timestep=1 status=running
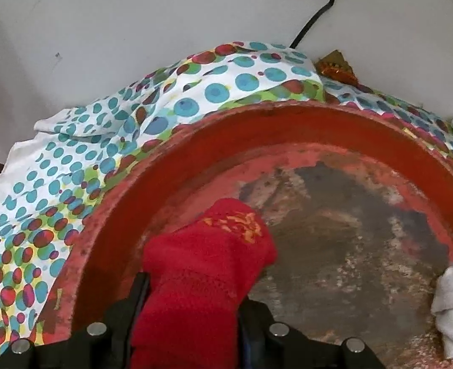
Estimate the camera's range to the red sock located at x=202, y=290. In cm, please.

Around 8.3 centimetres.

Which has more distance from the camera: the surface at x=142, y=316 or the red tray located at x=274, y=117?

That would be the red tray located at x=274, y=117.

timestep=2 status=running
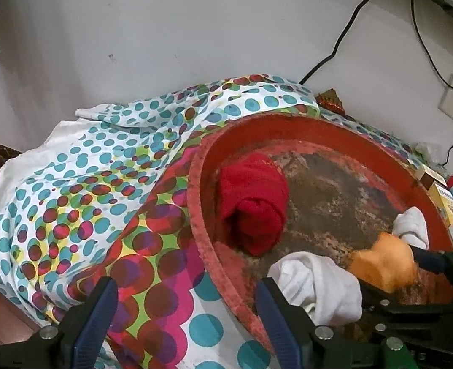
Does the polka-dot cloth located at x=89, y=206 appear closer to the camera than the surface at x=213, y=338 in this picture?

no

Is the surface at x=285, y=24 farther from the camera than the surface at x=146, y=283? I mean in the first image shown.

yes

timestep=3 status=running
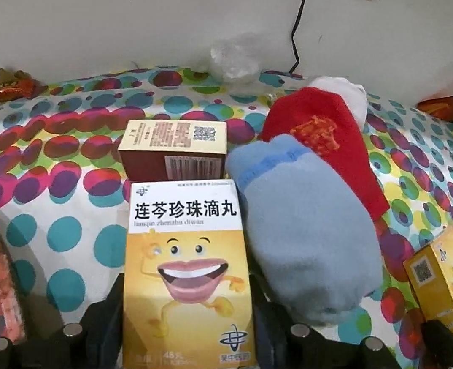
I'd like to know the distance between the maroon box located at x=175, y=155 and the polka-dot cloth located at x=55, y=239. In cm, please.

Straight line: 8.7 centimetres.

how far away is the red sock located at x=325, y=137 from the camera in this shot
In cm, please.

13.6 centimetres, roughly.

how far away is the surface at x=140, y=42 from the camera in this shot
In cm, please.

Somewhere near 21.6 centimetres.

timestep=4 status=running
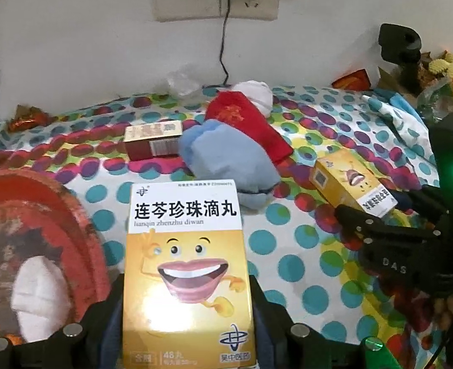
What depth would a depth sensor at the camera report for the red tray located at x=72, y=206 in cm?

17.6 centimetres from the camera.

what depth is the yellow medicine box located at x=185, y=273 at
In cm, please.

Its depth is about 9.4 centimetres.

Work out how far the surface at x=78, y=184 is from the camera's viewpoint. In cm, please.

Looks like 24.0 centimetres.

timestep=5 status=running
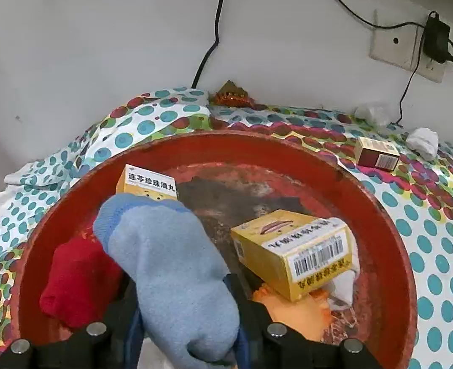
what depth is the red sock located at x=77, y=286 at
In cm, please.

The camera is 13.7 centimetres from the red sock located at x=77, y=286.

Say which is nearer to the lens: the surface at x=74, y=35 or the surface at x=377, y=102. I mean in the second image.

The surface at x=377, y=102 is closer.

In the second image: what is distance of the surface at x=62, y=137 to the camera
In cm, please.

Maybe 48.5 centimetres.

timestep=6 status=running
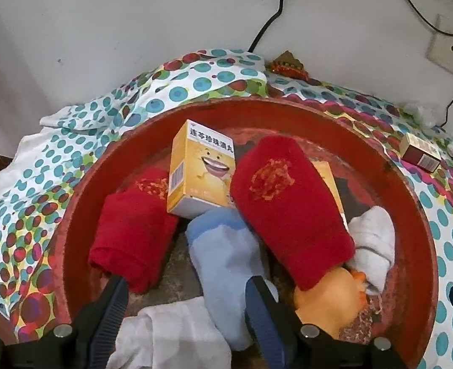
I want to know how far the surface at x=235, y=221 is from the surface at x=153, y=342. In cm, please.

Roughly 9.8 centimetres.

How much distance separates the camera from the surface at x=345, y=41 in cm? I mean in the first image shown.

The surface at x=345, y=41 sits about 28.8 centimetres away.

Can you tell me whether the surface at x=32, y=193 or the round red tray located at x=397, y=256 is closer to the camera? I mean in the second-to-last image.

The round red tray located at x=397, y=256 is closest.

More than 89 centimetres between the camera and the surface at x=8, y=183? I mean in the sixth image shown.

no

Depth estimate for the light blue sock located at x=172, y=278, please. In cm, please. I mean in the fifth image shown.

8.7 centimetres, roughly.

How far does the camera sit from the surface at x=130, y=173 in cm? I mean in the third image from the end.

Its depth is about 25.3 centimetres.

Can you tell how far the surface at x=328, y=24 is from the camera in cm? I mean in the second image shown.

About 37.9 centimetres from the camera.

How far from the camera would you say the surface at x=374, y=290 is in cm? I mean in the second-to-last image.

The camera is 18.7 centimetres from the surface at x=374, y=290.

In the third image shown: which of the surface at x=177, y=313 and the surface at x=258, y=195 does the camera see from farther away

That would be the surface at x=258, y=195.

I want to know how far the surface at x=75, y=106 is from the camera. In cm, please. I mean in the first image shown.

50.3 centimetres from the camera.

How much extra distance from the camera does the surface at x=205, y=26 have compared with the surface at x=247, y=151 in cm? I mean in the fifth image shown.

The surface at x=205, y=26 is farther by 5.3 centimetres.

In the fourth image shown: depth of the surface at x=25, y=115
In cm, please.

Somewhere near 29.9 centimetres.

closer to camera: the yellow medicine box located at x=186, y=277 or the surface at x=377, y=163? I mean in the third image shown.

The yellow medicine box located at x=186, y=277, I think.

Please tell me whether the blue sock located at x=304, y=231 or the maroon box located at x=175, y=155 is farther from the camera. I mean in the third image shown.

the maroon box

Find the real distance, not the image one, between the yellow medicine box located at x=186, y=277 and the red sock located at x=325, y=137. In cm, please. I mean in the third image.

10.3 centimetres or so.

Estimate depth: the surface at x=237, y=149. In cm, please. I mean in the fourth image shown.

That's 22.4 centimetres.

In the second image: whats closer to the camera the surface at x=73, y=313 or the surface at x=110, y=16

The surface at x=73, y=313, it seems.

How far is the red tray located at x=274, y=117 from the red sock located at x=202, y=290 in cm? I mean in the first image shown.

That's roughly 15.3 centimetres.

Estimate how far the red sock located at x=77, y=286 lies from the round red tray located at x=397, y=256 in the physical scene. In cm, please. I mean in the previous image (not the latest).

About 24.4 centimetres.

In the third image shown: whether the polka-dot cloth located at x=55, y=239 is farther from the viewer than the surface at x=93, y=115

no

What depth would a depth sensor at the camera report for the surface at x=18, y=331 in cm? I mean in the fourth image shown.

Maybe 13.3 centimetres.

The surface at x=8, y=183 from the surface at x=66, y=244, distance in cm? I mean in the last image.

~41.6 centimetres

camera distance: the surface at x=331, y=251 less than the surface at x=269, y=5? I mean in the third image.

yes

